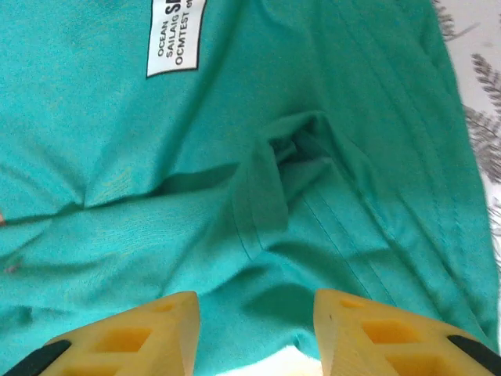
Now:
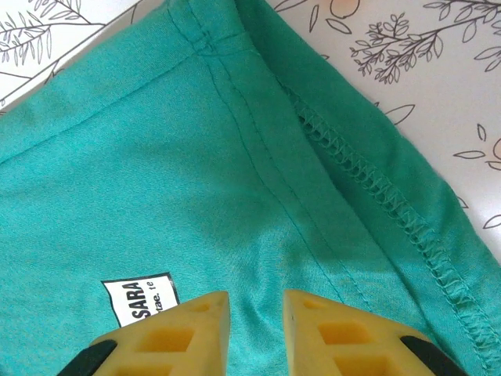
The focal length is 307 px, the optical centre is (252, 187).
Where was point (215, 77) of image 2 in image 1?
out of view
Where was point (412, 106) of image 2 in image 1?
out of view
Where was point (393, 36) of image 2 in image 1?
out of view
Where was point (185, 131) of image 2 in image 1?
out of view
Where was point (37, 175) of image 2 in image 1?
out of view
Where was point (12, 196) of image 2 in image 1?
out of view
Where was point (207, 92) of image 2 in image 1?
out of view
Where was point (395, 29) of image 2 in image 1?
out of view
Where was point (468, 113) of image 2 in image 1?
out of view
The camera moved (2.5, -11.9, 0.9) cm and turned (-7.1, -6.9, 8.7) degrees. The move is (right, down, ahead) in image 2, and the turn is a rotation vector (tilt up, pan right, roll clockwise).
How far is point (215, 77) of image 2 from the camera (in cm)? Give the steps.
Match in image 1: out of view, so can't triangulate
Depth ~ 10.2 cm
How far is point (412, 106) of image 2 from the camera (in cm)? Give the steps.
Match in image 1: out of view, so can't triangulate
Depth ~ 8.9 cm
